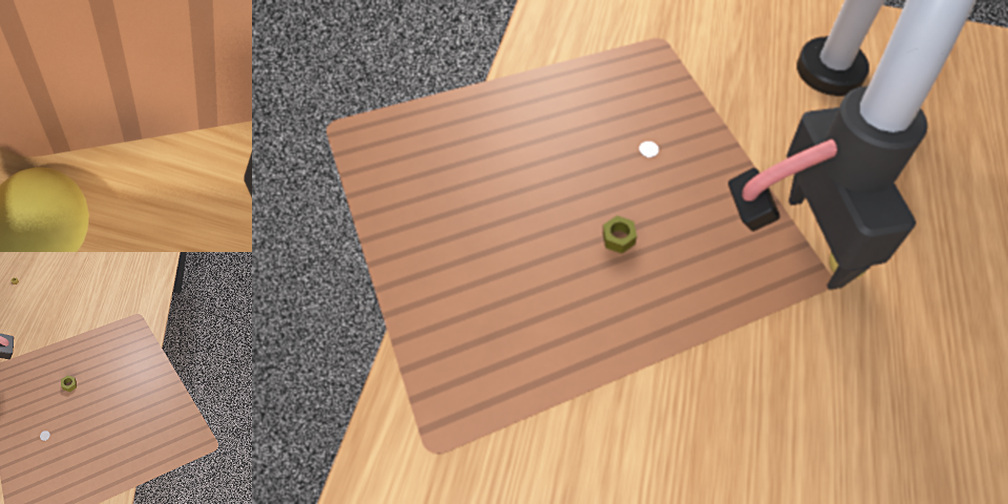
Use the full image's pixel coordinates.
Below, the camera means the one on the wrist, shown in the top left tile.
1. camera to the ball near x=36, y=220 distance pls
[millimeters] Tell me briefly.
117 mm.
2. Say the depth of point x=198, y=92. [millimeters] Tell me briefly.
It's roughly 127 mm from the lens.
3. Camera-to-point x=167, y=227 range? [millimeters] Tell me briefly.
About 178 mm.
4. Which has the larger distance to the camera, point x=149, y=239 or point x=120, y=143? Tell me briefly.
I'd go with point x=149, y=239.
